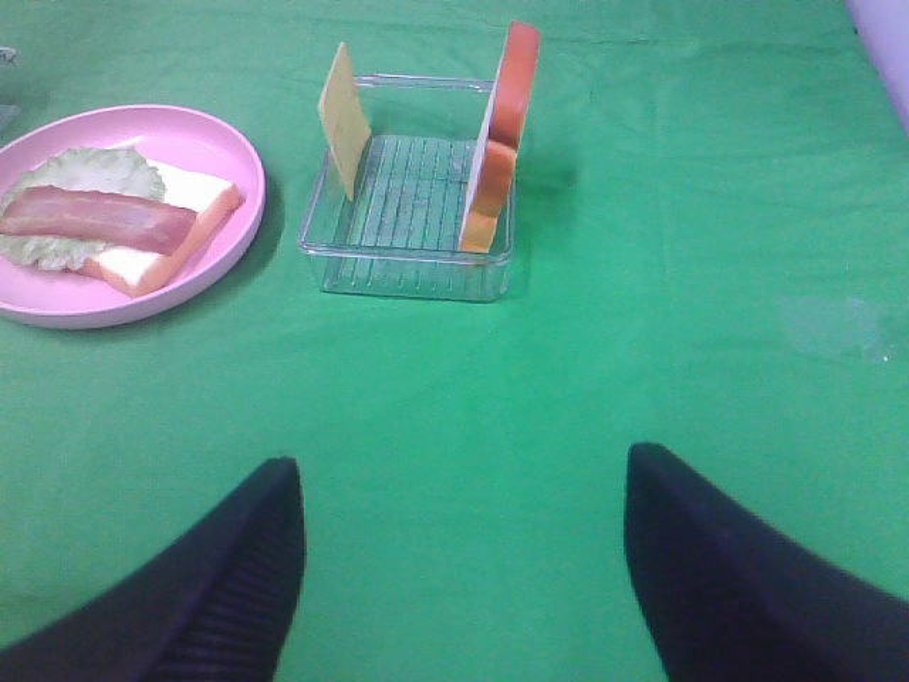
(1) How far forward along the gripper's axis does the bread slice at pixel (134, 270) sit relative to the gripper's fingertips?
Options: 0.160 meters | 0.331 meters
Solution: 0.331 meters
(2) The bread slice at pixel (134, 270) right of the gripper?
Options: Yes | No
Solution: No
